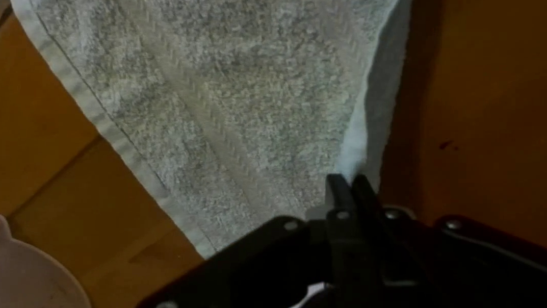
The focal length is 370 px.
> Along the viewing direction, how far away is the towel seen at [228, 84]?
22.1 centimetres.
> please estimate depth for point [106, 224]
28.4 centimetres.
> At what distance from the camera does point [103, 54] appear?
22.1 centimetres.
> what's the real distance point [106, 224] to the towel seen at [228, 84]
15.0 centimetres.
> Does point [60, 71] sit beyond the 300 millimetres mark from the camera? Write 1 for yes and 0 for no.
0
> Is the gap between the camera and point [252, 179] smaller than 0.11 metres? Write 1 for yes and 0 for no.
0
